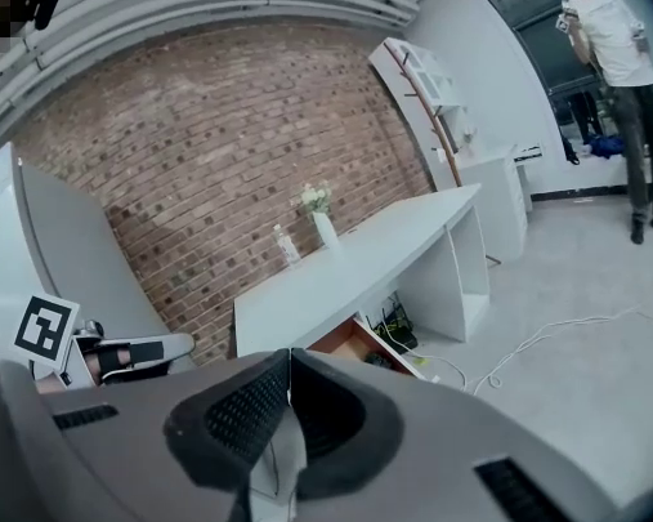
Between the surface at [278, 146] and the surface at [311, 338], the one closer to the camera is the surface at [311, 338].
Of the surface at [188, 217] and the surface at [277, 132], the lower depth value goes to the surface at [188, 217].
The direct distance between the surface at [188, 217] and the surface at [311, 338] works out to 30 in.
